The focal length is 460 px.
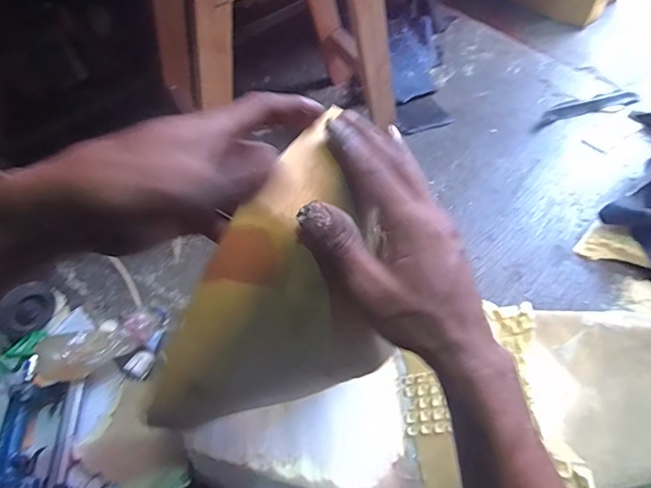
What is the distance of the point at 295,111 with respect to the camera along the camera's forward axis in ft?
0.957

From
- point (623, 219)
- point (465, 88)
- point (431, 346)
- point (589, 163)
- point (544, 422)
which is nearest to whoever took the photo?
point (431, 346)

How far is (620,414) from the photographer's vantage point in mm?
516

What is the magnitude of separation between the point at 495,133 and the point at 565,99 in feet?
0.661

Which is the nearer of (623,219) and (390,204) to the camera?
(390,204)

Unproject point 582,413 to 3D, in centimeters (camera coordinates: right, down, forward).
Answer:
(29.4, 19.4, 52.1)

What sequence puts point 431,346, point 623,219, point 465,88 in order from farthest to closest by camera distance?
point 465,88
point 623,219
point 431,346

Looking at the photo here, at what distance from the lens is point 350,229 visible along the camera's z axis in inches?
10.42

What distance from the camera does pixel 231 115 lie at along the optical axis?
0.857 feet

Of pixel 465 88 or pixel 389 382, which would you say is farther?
pixel 465 88

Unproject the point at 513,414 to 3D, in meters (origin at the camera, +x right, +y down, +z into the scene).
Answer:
(0.104, 0.094, 0.251)

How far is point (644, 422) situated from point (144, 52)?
1.290 m

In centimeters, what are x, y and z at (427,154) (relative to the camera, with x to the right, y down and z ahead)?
(22.1, -19.4, 98.0)

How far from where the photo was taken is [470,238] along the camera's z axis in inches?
33.69

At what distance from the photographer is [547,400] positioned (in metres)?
0.525

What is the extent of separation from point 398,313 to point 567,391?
39.6 centimetres

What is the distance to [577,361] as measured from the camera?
1.810ft

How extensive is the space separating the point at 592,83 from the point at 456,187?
46.8 cm

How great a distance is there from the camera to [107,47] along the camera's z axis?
1.135 m

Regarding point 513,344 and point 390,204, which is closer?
point 390,204

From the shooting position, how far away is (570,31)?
4.608 ft

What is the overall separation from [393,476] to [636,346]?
33.0 centimetres

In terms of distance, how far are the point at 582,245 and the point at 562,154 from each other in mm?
227
